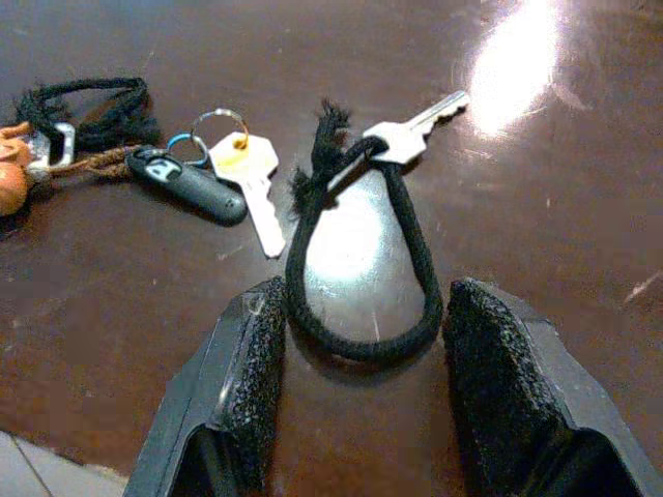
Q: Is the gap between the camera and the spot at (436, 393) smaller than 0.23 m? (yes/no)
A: yes
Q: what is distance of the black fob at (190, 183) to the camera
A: 0.128 m
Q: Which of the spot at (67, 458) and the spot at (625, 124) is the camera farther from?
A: the spot at (625, 124)
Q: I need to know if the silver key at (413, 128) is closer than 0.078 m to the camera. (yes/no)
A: no
